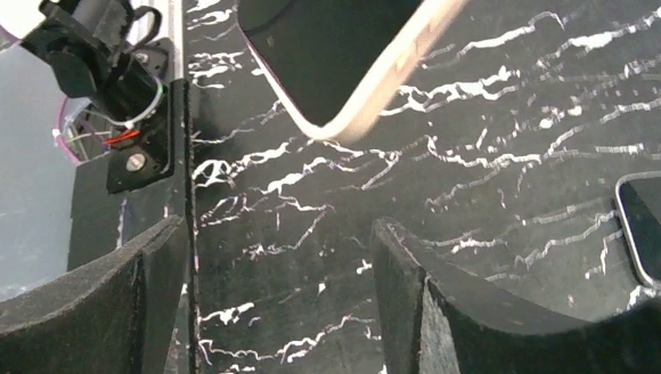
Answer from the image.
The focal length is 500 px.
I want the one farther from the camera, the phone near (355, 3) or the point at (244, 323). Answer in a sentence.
The point at (244, 323) is further.
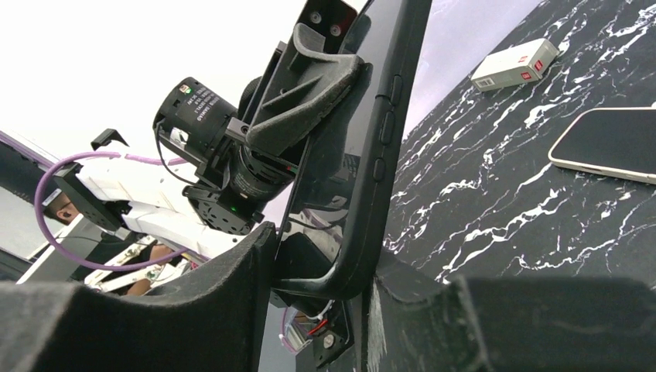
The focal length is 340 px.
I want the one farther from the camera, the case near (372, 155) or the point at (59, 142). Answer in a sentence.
The point at (59, 142) is further.
